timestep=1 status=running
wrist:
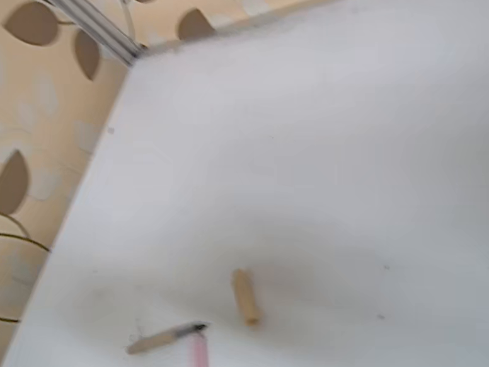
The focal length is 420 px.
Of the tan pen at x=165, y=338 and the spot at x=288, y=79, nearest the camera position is the tan pen at x=165, y=338.
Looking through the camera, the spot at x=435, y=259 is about 33cm away.
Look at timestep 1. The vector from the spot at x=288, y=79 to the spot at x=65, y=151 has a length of 50cm.
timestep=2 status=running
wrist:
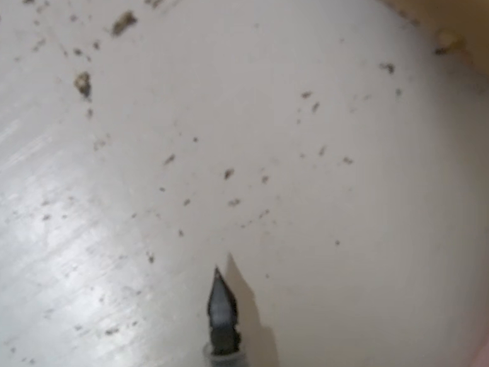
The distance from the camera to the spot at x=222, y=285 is 9cm.
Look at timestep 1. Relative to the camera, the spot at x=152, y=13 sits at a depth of 77cm.
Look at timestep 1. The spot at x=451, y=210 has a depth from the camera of 34cm.
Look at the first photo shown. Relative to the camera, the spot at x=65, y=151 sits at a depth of 82cm.
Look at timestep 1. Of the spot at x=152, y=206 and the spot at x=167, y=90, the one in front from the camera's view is the spot at x=152, y=206.
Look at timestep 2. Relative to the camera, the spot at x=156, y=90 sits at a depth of 8cm.
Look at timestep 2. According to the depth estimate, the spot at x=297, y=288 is 9cm from the camera.
